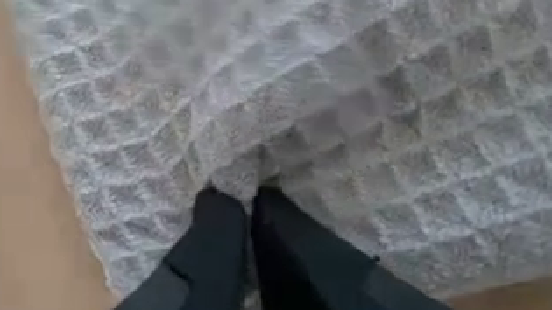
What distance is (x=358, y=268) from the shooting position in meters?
0.076

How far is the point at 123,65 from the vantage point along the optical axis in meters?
0.125

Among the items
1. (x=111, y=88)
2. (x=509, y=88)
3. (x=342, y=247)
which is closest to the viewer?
(x=342, y=247)

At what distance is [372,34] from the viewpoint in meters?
0.105

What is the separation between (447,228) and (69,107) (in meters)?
0.085

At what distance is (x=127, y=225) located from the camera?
0.412ft

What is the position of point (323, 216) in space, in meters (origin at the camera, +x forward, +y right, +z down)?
(0.113, 0.009, 0.012)

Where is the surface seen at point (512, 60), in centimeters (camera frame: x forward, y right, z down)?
(10.2, 4.0, -1.6)

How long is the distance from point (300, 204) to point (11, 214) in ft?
0.283

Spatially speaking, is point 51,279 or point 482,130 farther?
point 51,279

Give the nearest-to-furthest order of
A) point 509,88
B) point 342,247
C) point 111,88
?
point 342,247 < point 509,88 < point 111,88

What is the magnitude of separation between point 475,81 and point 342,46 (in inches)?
0.94

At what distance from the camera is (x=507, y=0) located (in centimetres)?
10.0

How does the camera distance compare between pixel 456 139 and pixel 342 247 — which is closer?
pixel 342 247

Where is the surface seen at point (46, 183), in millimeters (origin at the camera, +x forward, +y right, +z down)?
(146, -61, 8)

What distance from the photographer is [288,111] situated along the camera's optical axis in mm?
109

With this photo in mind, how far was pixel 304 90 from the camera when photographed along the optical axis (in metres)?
0.108

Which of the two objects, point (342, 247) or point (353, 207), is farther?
point (353, 207)

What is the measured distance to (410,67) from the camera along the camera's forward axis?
10.6 centimetres

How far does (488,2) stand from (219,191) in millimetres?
57

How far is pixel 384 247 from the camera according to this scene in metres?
0.109

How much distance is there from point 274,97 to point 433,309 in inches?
2.11

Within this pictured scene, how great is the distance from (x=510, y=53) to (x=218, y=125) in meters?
0.054
